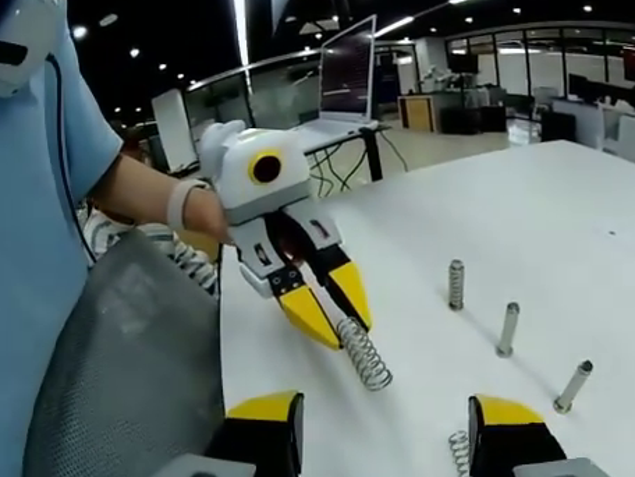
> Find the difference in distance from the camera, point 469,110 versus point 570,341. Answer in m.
3.91 metres
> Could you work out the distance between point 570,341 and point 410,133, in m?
5.23 metres
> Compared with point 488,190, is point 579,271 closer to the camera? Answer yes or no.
Yes
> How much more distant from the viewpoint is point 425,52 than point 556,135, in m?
1.87 metres
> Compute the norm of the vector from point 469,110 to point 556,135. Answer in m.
1.49 metres
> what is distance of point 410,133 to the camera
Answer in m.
4.84 metres
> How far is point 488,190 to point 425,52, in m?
6.11 metres
